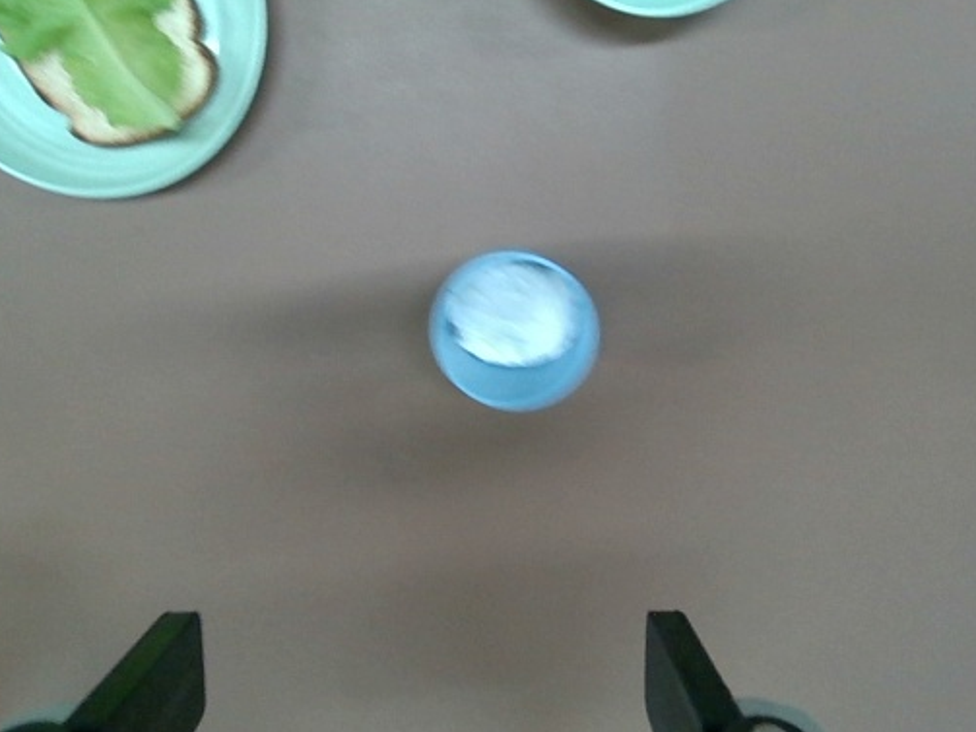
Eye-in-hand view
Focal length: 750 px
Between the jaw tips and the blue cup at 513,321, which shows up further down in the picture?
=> the jaw tips
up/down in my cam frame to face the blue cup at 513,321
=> up
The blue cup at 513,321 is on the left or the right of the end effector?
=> right
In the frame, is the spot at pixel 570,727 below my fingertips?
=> yes
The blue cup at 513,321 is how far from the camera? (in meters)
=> 0.433 m
